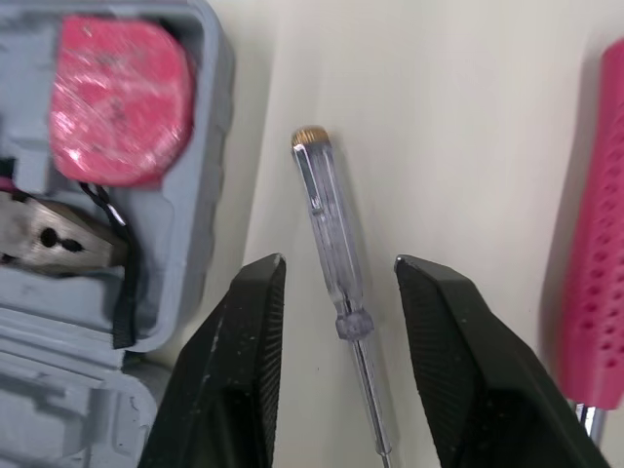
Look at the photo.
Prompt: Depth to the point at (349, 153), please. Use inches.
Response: about 5.1 in

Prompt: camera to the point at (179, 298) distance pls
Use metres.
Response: about 0.124 m

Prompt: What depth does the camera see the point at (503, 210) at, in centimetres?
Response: about 11.8 cm

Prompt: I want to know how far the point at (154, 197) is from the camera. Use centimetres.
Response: about 13.9 cm

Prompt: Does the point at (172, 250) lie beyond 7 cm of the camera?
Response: yes

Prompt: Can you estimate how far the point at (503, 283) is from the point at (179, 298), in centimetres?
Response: about 10.3 cm

